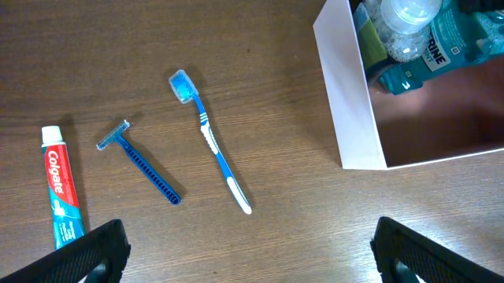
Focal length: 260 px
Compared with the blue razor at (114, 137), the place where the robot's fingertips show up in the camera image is lower.
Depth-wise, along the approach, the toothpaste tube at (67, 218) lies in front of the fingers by 14.3 cm.
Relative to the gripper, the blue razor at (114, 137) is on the left.
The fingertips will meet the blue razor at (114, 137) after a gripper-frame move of 16.1 cm left, 5.3 cm down and 19.7 cm forward.
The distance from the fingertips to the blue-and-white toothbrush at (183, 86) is 24.4 cm.
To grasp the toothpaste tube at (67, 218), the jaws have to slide left.
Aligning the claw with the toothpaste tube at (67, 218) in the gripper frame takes 20.6 cm left and 12.8 cm down.
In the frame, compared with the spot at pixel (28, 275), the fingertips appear higher.
